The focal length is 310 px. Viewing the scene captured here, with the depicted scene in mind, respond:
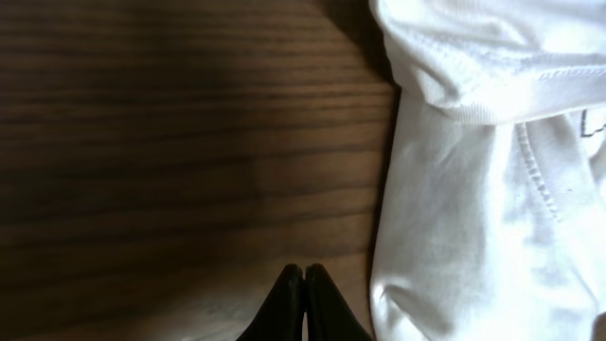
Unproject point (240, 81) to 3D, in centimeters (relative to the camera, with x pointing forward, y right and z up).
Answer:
(12.8, -2.7, 3.7)

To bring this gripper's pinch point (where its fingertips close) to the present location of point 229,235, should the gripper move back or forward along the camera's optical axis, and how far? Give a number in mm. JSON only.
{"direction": "forward", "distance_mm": 25}

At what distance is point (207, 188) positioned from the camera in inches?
4.69

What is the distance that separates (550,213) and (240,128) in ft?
0.561

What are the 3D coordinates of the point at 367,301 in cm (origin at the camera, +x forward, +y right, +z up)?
(14.1, 2.9, -6.0)

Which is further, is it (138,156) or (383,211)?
(383,211)

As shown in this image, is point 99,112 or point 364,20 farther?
point 364,20

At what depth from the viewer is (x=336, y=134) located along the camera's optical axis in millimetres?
143

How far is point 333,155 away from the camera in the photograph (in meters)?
0.141

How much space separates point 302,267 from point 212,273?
0.121 feet

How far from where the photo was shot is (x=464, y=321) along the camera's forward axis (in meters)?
0.131

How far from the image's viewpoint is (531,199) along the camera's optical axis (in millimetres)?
162

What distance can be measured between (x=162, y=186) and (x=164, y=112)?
0.092 ft

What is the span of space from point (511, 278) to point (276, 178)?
126 mm

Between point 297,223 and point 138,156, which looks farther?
point 297,223

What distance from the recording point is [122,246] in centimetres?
10.6

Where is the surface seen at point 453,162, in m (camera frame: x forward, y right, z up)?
(0.139, 0.067, 0.004)

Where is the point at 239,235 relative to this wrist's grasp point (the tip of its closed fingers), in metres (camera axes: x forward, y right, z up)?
(0.026, -0.025, 0.008)

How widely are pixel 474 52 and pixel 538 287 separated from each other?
0.422 feet

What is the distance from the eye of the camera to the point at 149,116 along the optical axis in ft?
0.373

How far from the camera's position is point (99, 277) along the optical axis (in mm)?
103

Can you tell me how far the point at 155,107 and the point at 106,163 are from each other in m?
0.026

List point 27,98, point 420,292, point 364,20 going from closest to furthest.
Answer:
1. point 27,98
2. point 420,292
3. point 364,20

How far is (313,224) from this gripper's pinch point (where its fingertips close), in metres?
0.041

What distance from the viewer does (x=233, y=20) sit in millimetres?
130

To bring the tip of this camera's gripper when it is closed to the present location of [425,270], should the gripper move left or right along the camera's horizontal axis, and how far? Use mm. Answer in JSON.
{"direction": "right", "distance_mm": 53}

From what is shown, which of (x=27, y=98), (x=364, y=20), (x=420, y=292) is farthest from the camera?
(x=364, y=20)
